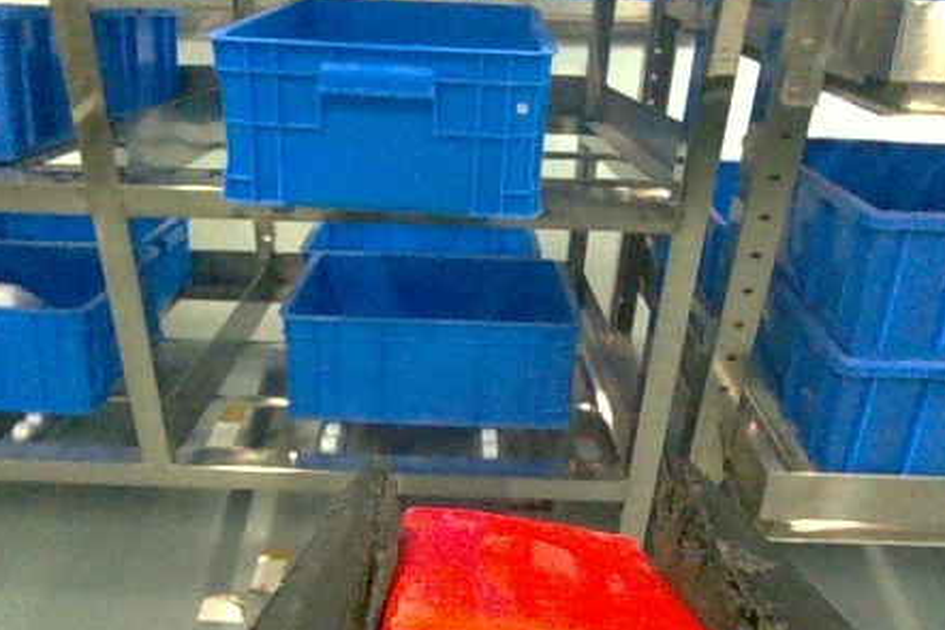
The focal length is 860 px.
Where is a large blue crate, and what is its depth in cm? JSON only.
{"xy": [362, 103], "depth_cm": 79.2}
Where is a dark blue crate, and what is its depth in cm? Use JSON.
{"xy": [43, 359], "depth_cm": 123.1}
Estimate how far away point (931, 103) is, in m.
0.834
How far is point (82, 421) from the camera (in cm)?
132.3
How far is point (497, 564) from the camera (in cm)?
8.6
